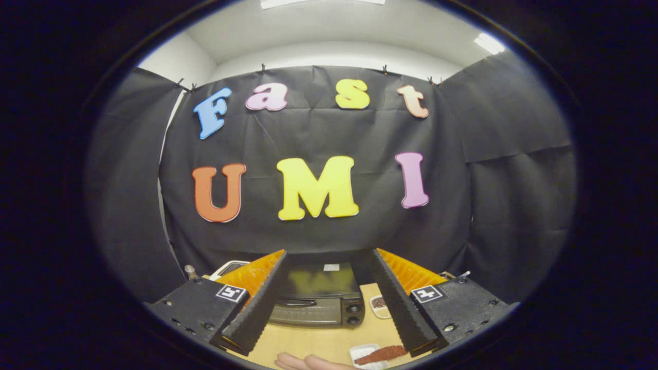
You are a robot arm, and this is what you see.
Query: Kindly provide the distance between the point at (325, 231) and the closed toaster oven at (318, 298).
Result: 380mm
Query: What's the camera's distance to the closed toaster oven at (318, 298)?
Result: 304mm
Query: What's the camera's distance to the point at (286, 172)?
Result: 693mm
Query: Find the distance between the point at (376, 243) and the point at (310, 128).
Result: 671mm
